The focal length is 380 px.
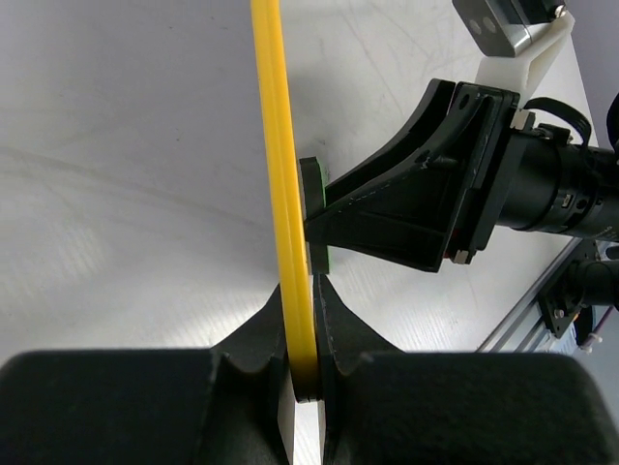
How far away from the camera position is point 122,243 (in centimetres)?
22.0

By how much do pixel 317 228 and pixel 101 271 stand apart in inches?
4.93

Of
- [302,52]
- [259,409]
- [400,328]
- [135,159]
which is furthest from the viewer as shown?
[400,328]

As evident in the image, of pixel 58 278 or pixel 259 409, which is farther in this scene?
pixel 58 278

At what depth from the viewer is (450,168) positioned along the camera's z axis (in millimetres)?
195

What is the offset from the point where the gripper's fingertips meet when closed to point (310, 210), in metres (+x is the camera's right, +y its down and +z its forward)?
(0.001, -0.033, 0.066)

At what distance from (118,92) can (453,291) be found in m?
0.342

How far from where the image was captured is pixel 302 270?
81 millimetres

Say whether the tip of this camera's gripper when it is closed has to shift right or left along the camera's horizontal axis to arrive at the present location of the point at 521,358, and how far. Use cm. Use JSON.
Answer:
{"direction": "right", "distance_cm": 2.0}

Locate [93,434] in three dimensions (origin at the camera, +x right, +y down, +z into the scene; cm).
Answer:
(-1.7, 1.5, 2.9)

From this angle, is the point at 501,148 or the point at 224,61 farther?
the point at 224,61

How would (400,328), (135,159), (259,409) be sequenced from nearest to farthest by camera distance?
(259,409), (135,159), (400,328)

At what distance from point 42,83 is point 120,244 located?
0.095 metres

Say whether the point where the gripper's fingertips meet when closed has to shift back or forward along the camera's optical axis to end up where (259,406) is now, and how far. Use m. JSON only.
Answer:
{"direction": "back", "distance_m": 0.098}

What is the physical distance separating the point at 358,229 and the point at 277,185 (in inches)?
5.51

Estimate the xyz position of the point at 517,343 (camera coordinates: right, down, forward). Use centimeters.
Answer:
(25.0, 12.7, 45.7)

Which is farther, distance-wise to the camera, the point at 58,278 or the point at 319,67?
the point at 319,67

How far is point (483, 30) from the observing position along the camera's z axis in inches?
8.07

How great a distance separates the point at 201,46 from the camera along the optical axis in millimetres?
253

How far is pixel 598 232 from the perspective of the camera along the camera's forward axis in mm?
220

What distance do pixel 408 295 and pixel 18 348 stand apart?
0.287m

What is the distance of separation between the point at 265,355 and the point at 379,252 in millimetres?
152

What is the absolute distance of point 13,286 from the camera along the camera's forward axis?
0.191m

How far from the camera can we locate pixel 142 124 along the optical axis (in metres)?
0.230

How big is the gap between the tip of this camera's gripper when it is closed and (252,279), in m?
0.122

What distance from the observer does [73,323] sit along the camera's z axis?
8.05 inches

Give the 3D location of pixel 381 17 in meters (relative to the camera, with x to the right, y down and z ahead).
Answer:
(0.065, -0.205, 0.350)
